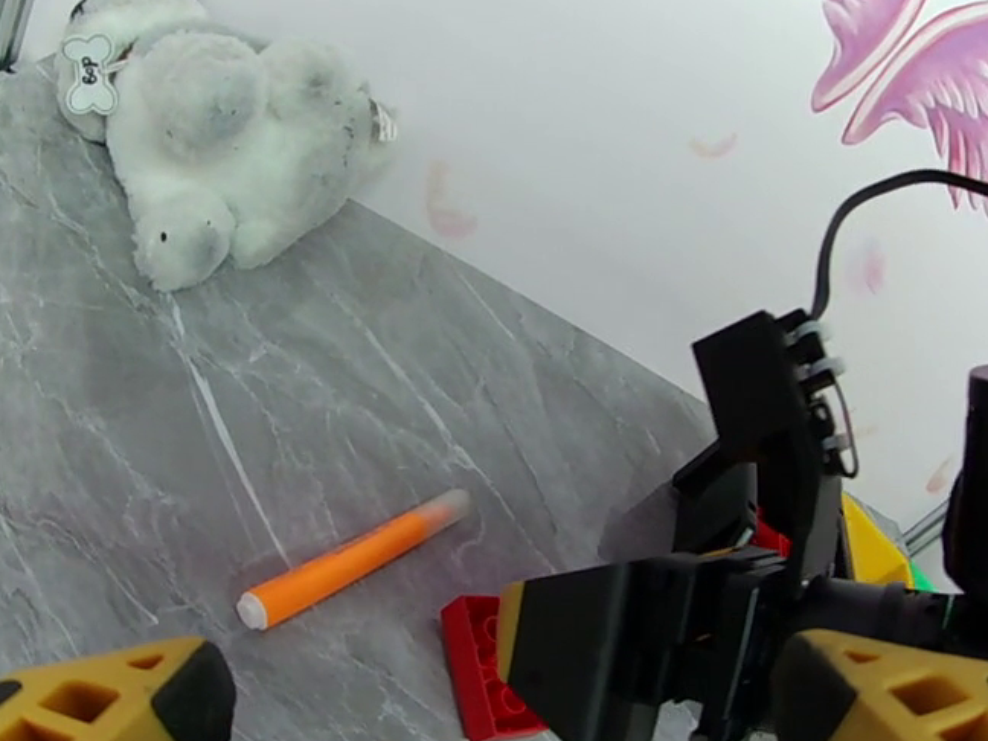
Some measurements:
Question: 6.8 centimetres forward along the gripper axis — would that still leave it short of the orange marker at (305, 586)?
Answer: Yep

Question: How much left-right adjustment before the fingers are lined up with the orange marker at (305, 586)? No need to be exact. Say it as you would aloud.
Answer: Eight centimetres to the left

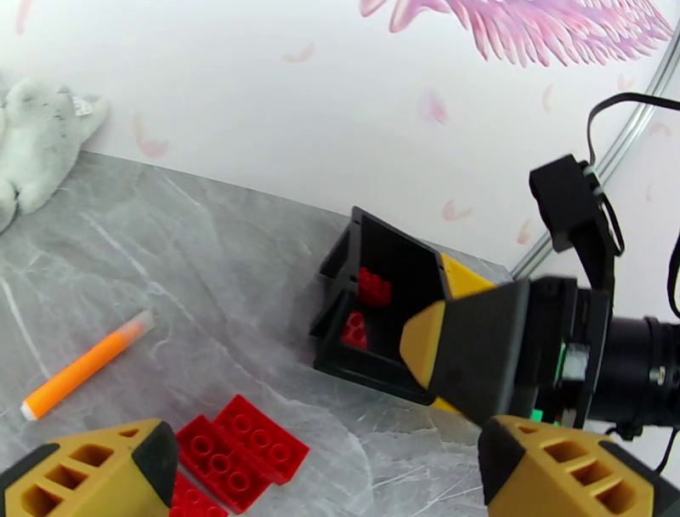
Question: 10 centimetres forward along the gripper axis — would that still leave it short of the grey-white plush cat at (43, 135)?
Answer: Yep

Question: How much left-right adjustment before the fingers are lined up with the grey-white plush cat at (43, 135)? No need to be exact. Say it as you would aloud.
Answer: Twenty-six centimetres to the left

